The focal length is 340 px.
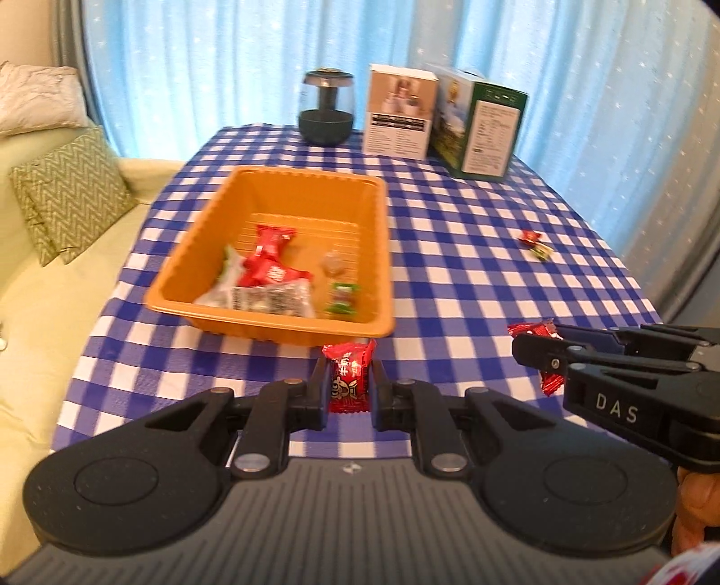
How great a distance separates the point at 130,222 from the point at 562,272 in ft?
4.03

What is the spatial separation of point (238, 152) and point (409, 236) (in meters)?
0.41

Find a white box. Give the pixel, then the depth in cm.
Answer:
(399, 118), 60.8 cm

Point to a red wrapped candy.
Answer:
[350,376]

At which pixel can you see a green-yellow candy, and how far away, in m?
[542,251], 0.452 m

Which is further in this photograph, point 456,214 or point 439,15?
point 439,15

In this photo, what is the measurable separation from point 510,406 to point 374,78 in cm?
64.1

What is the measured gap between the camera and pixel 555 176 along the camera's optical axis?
87.2cm

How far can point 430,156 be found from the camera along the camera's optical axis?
0.69m

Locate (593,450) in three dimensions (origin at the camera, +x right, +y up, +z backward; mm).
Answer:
(54, -37, -53)

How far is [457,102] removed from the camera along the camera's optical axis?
55.3 centimetres

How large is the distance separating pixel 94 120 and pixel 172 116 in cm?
41.7

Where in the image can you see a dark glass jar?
(326, 108)

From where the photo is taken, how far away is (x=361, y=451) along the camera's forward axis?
245mm

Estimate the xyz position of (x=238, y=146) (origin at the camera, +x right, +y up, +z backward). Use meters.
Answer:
(-0.245, 0.301, -0.658)

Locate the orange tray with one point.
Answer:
[270, 327]

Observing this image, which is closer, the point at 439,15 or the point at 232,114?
the point at 439,15

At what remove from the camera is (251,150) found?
634 mm

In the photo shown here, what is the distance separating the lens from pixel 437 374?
0.30 metres

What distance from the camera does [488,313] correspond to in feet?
1.20

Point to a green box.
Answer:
(479, 125)

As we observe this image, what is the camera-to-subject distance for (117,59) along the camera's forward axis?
82.2 cm

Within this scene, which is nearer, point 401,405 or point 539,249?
point 401,405
